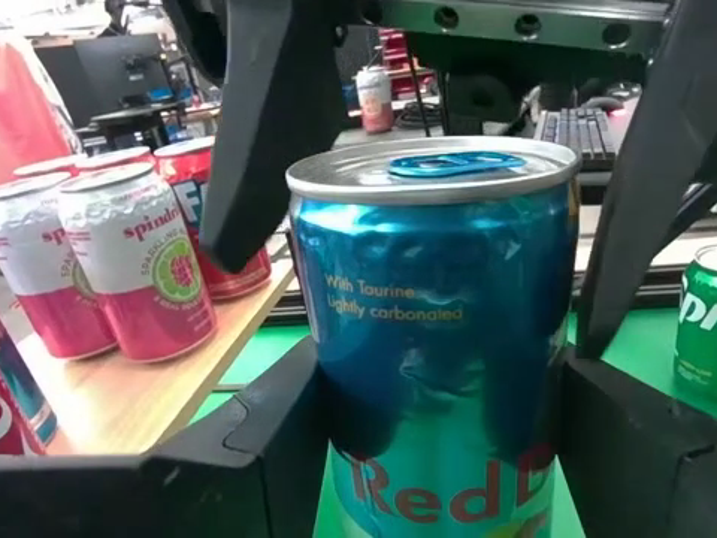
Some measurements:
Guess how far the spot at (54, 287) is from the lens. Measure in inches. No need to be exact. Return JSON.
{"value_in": 13}
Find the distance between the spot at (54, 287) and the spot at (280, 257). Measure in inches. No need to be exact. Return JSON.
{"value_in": 8}
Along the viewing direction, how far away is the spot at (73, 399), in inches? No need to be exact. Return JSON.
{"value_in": 12}
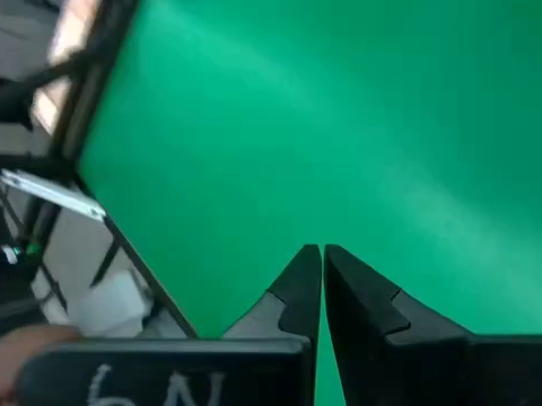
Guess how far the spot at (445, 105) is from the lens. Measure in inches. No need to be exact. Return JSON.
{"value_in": 12}
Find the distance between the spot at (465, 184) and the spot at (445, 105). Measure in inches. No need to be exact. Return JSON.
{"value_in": 3}
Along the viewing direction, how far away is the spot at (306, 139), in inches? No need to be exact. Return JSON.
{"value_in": 16}
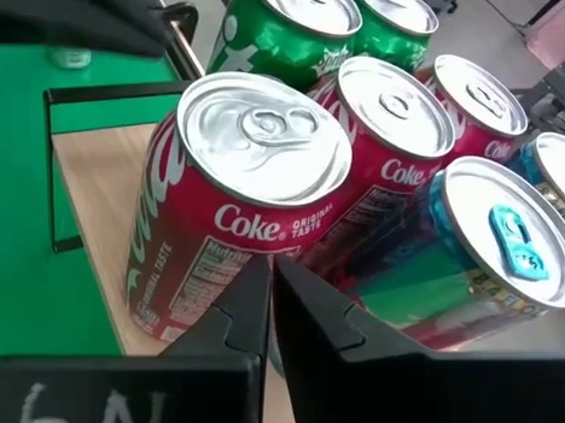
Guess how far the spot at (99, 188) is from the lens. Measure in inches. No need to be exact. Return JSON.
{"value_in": 9}
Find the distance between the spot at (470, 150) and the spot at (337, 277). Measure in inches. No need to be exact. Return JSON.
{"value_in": 3}
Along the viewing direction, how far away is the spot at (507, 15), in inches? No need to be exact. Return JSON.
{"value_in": 160}
